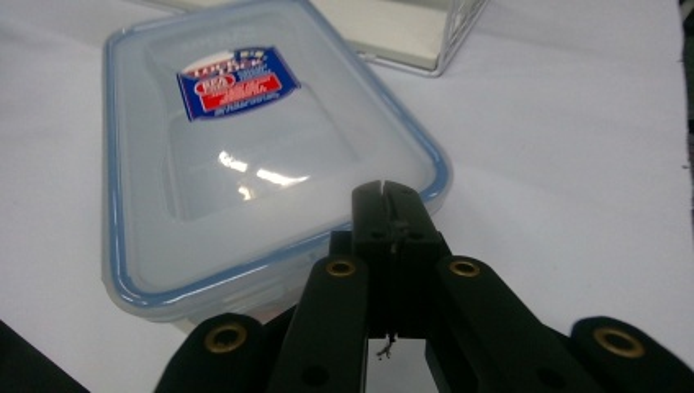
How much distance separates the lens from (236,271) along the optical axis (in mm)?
97

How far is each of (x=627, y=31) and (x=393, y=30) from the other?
0.214 metres

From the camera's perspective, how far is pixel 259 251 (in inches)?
4.00

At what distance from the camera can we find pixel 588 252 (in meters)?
0.184

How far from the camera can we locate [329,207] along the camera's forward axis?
109mm

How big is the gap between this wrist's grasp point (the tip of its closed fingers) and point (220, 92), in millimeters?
102

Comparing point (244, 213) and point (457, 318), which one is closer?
point (457, 318)

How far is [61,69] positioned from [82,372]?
0.279 m

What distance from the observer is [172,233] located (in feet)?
0.334

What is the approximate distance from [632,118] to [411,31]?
177 mm

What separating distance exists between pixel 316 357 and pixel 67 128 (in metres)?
0.302

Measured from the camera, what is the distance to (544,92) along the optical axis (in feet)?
0.879

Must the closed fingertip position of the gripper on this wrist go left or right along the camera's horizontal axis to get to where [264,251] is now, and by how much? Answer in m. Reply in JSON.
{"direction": "left", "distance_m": 0.032}

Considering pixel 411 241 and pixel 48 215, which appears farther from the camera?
pixel 48 215

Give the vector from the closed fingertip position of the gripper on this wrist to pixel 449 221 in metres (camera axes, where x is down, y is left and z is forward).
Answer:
(0.008, -0.049, 0.087)

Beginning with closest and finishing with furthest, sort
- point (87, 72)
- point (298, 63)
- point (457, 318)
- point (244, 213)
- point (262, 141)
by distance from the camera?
point (457, 318), point (244, 213), point (262, 141), point (298, 63), point (87, 72)

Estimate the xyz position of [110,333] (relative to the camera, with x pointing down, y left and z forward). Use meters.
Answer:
(0.064, 0.111, 0.166)

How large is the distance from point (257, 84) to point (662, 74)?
12.36 inches

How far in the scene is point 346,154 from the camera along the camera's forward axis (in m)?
0.122

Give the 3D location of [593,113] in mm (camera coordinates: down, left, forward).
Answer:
(-59, -176, 252)

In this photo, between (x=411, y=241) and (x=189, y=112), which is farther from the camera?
(x=189, y=112)

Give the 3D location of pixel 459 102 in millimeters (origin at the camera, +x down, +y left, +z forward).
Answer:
(-69, -84, 263)

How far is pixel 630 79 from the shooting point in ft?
0.905

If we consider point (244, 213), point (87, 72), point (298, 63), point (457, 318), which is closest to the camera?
point (457, 318)

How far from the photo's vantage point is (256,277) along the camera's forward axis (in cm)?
10.0

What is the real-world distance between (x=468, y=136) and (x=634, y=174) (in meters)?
0.100

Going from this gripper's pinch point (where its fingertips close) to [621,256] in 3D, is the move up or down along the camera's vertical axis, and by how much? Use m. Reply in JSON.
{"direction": "down", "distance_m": 0.025}
